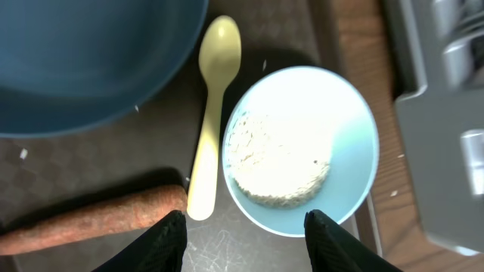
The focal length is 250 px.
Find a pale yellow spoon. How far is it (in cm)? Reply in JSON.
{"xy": [212, 113], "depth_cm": 19.3}
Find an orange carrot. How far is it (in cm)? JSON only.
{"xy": [91, 219], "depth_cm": 16.7}
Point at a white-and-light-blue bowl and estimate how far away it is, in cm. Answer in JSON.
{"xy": [355, 136], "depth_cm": 19.6}
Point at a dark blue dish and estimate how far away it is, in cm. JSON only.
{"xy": [83, 60], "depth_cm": 18.0}
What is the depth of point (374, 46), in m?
0.24
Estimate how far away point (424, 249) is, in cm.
26.3
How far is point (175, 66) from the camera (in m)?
0.15
